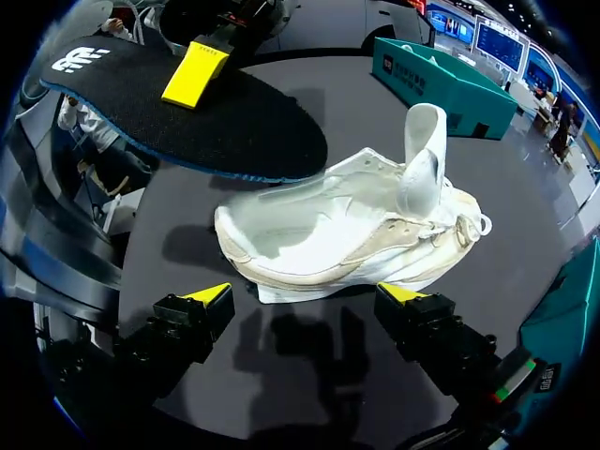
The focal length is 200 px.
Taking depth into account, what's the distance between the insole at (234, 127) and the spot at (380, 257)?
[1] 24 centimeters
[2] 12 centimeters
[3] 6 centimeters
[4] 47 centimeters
[2]
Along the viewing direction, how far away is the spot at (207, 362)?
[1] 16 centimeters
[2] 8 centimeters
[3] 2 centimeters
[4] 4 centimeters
[1]
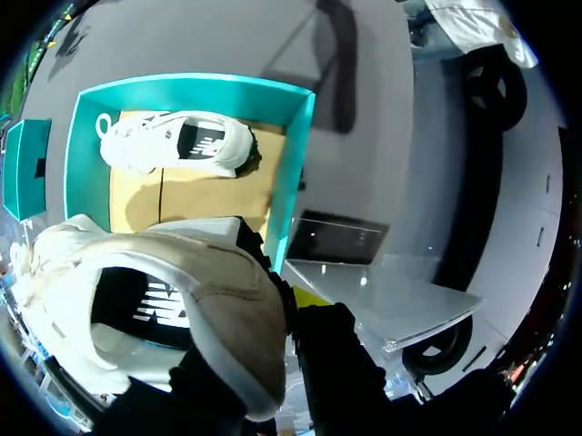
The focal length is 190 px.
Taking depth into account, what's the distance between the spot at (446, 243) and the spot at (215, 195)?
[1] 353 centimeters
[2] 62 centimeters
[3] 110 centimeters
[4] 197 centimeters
[4]
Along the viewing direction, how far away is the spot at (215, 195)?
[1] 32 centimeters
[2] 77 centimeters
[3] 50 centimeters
[1]
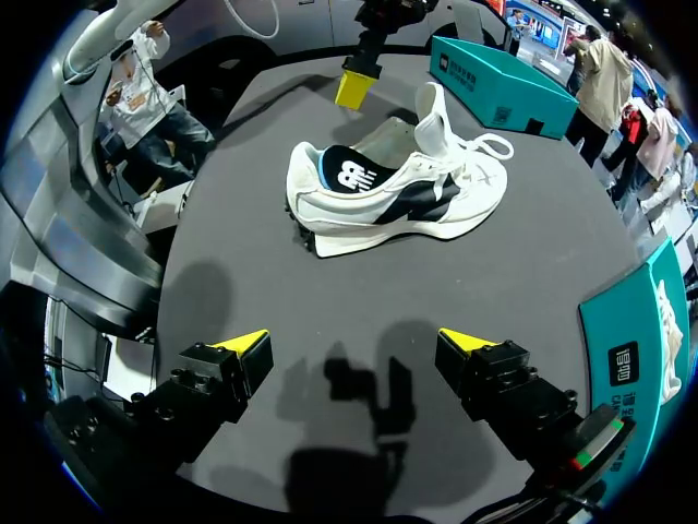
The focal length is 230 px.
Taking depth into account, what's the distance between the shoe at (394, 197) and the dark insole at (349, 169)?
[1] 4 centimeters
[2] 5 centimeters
[2]
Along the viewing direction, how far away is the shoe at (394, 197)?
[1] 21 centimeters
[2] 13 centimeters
[1]
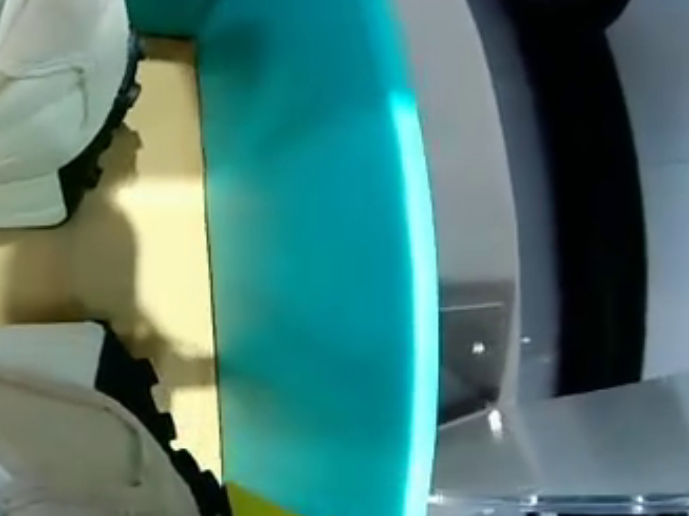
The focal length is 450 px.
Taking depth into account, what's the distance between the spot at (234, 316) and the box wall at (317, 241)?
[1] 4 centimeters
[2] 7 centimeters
[2]
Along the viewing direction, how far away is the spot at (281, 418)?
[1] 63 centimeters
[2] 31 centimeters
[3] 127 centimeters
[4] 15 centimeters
[4]
